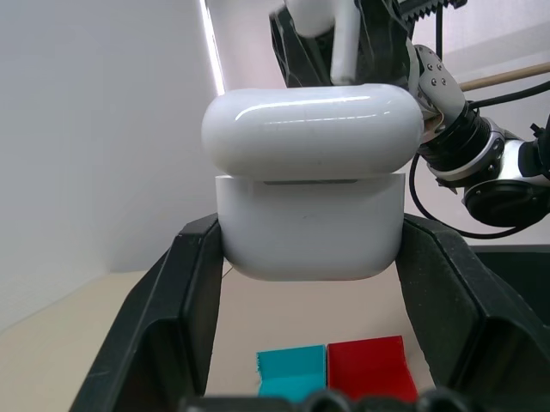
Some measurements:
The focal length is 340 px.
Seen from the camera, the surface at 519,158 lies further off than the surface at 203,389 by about 22 centimeters.
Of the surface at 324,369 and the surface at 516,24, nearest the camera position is the surface at 324,369.
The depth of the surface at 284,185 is 8 centimeters.
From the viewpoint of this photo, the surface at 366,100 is 7 centimeters away.
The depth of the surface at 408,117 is 7 centimeters.
